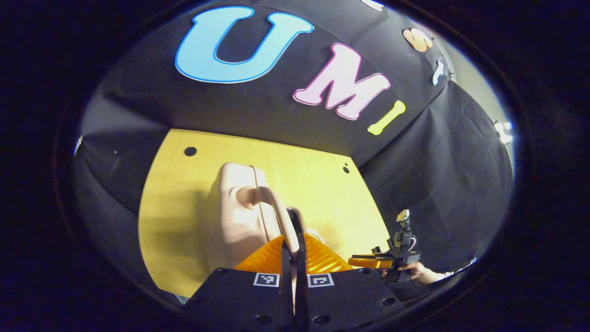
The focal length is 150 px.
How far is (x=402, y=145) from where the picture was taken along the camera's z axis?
35.11 inches

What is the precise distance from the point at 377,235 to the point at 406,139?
31.62 inches

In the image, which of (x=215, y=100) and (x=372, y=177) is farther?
(x=372, y=177)

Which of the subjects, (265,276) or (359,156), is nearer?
(265,276)

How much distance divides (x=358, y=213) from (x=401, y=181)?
54.8cm

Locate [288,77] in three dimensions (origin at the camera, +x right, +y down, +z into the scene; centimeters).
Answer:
(-1.9, -31.0, 35.9)

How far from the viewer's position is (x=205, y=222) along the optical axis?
0.359 metres

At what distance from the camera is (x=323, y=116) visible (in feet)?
1.830

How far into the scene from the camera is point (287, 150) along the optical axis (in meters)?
0.753

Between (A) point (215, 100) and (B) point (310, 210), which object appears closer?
(A) point (215, 100)

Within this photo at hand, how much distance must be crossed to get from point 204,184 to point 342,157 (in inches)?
33.87

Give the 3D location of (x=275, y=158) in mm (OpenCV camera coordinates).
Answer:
(-86, -57, 673)

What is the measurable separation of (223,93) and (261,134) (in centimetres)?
26.3

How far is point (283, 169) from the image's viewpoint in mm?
649

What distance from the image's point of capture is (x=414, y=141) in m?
0.791

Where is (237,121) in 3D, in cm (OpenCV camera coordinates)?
(-21.3, -19.9, 49.2)

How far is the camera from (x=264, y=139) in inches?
24.67

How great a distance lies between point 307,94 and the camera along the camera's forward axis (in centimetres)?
43.7

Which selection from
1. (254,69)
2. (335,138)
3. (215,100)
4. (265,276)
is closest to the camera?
(265,276)

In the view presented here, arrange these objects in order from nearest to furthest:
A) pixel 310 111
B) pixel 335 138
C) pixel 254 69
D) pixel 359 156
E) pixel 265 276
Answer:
1. pixel 265 276
2. pixel 254 69
3. pixel 310 111
4. pixel 335 138
5. pixel 359 156

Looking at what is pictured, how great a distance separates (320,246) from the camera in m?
0.109

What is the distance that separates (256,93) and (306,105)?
0.185 m

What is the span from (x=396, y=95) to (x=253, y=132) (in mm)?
688
